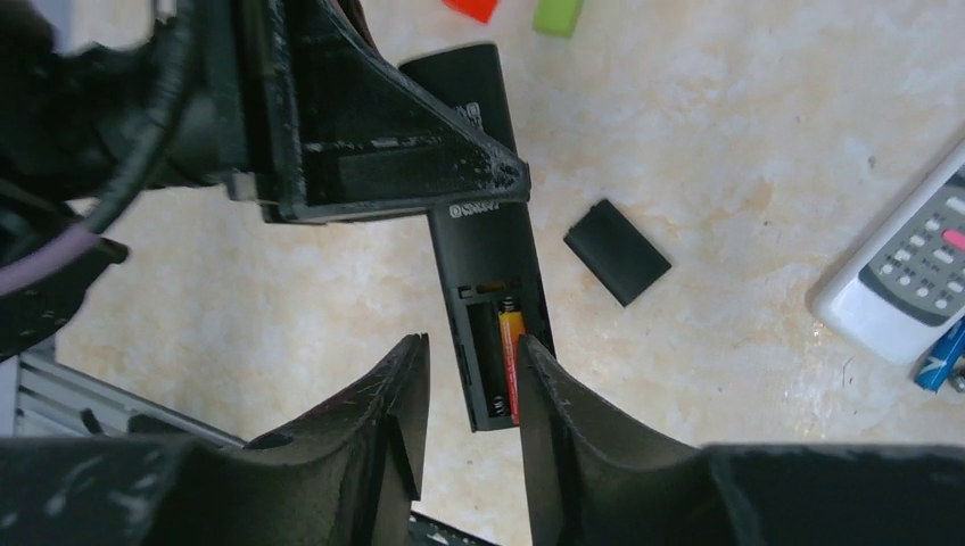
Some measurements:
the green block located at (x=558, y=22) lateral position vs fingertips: 5.3 centimetres to the right
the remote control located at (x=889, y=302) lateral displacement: 21.8 centimetres to the right
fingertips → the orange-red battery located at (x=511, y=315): 4.7 centimetres
